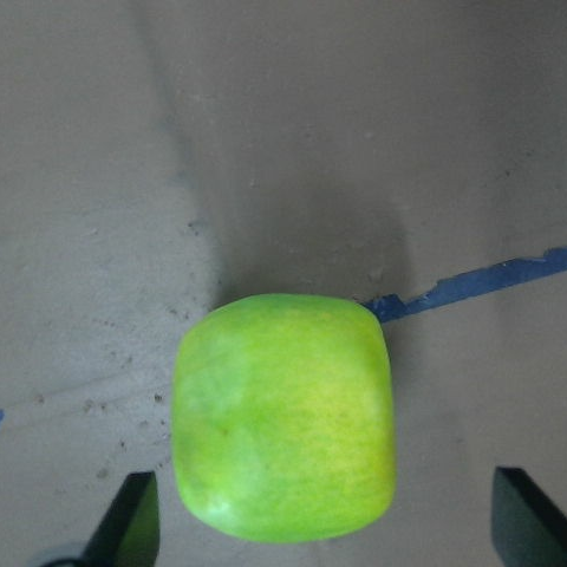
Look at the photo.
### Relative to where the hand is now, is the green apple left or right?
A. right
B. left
B. left

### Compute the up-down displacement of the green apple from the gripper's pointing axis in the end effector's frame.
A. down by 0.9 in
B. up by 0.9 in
B. up by 0.9 in

